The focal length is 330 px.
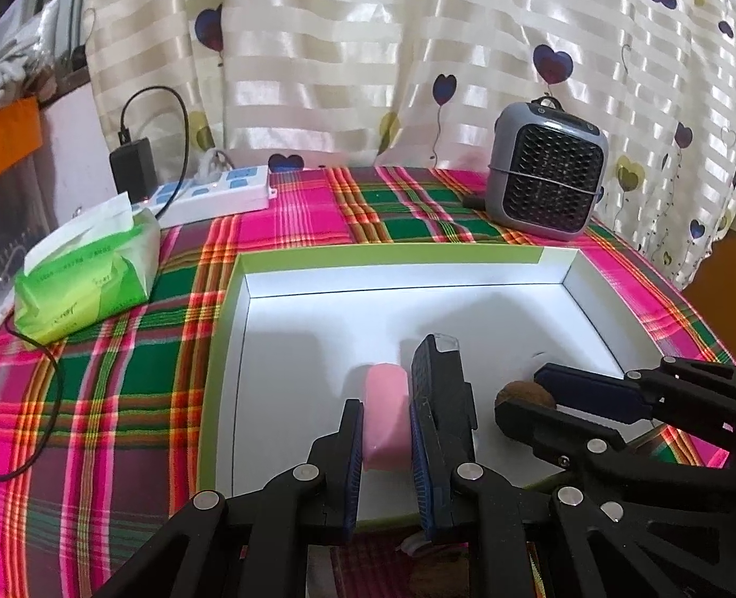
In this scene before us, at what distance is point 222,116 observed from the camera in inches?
12.66

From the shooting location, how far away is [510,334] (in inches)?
7.51

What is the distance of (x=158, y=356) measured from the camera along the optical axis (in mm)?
165

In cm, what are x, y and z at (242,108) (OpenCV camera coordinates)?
(-14.8, -22.6, 31.8)

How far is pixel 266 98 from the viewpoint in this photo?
31.8 centimetres

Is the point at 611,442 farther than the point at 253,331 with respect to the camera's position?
No

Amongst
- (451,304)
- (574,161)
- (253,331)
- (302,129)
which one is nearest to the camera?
(253,331)

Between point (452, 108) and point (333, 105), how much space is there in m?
0.155

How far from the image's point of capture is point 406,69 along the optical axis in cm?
32.8

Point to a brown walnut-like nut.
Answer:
(526, 393)

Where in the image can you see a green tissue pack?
[87,272]

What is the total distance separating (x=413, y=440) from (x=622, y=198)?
685 millimetres

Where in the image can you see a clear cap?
[446, 343]

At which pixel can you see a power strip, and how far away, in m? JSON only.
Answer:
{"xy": [215, 192], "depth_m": 0.289}

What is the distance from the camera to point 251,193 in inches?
11.75

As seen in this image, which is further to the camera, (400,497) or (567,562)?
(400,497)

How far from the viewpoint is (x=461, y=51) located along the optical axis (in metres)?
0.311

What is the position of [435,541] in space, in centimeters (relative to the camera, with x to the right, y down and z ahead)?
(1.6, 5.8, 6.1)

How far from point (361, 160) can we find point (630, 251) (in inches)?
15.00

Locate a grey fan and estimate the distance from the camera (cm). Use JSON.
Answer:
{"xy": [545, 176], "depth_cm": 26.3}

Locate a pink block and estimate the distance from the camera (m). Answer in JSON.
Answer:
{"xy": [385, 431], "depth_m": 0.111}

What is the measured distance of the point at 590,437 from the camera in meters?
0.086

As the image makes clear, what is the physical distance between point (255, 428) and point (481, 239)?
0.806 feet
